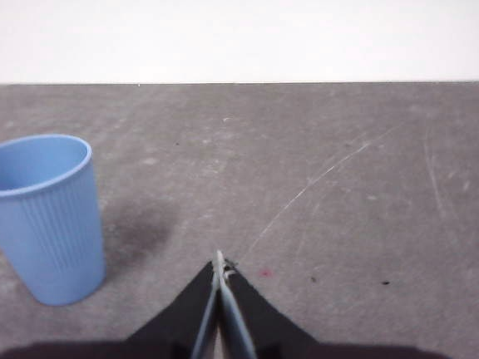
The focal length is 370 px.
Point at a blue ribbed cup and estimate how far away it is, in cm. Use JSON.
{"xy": [58, 240], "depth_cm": 24.4}
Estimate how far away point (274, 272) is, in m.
0.30
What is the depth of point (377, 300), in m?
0.27
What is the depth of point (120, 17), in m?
0.69
